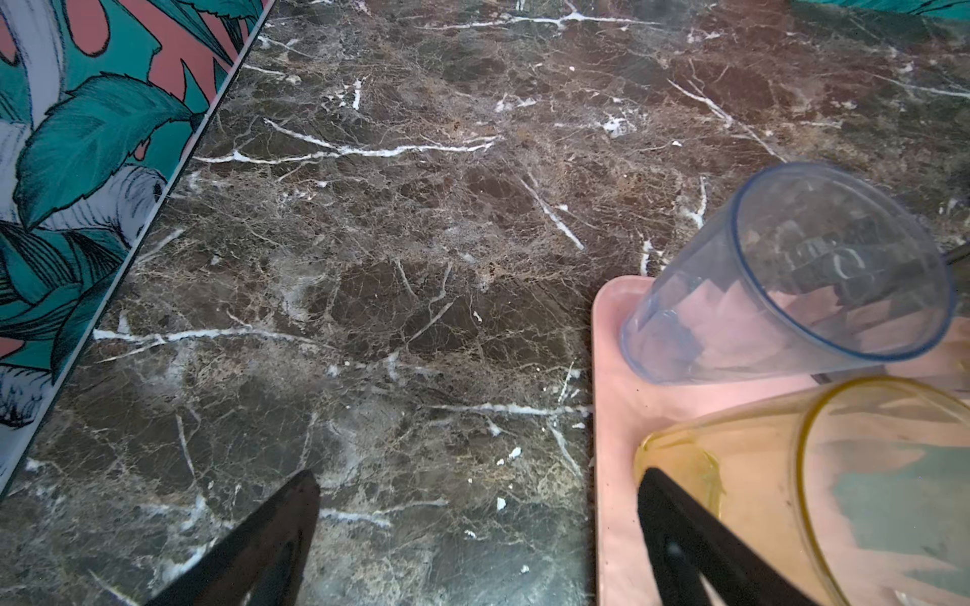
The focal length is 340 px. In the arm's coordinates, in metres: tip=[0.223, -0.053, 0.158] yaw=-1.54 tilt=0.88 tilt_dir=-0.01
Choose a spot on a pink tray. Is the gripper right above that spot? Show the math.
Pink tray: at (638, 407)
Spot straight below the gripper: (461, 467)
Offset right in the image: about 0.127 m
Offset up in the image: about 0.035 m
Image right, in the arm's axes = (cos(yaw), sin(yaw)) = (cos(-1.54), sin(-1.54)) = (0.031, -1.000)
Image up, in the arm's axes = (-sin(yaw), cos(yaw)) = (1.000, 0.031)
Move = offset right * image right + offset up * image up = 0.127 * (0.031, -1.000) + 0.035 * (1.000, 0.031) = (0.039, -0.126) m
New position = tip + move = (0.223, -0.053) + (0.039, -0.126) = (0.262, -0.179) m
Distance to move = sqrt(0.039^2 + (-0.126)^2) = 0.132 m
Lined up (within 0.02 m)? 0.132 >= 0.02, so no
